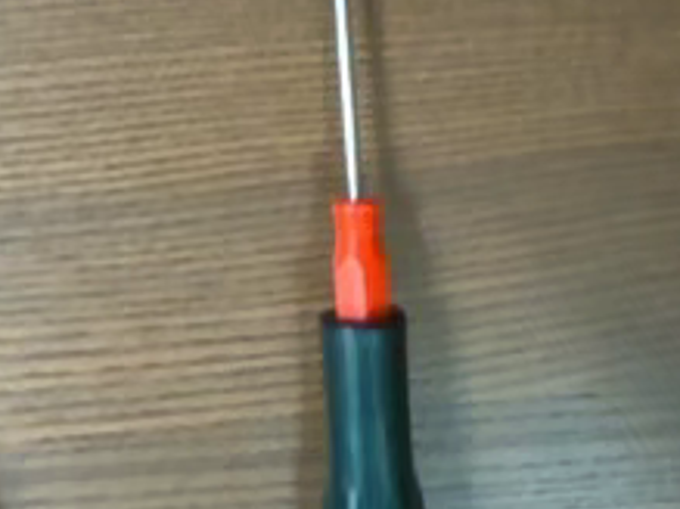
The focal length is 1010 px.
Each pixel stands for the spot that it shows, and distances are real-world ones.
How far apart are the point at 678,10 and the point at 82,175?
128mm

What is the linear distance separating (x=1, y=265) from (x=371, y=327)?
0.076 m

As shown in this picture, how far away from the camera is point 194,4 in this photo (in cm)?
20.0

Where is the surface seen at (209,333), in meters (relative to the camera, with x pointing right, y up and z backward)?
(-0.027, -0.016, -0.215)

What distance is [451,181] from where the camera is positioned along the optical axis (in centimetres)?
21.1

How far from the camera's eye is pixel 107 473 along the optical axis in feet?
0.721

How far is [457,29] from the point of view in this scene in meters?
0.204

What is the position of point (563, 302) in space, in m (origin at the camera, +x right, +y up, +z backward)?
(0.049, -0.010, -0.219)

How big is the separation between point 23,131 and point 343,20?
67 mm

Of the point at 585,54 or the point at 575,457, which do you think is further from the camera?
the point at 575,457

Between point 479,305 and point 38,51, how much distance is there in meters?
0.104

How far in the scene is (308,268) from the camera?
0.700 ft

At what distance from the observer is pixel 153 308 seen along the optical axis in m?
0.213

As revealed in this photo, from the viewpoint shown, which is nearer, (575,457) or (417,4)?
(417,4)

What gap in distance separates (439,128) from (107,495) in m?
0.105

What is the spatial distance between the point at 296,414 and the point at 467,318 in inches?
1.66

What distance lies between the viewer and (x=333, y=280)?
0.204 m

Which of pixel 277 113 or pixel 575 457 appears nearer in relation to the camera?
pixel 277 113

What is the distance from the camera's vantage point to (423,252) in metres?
0.214

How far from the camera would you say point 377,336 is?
0.199 meters

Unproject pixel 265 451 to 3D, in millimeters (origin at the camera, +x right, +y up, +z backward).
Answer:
(-15, -42, -221)
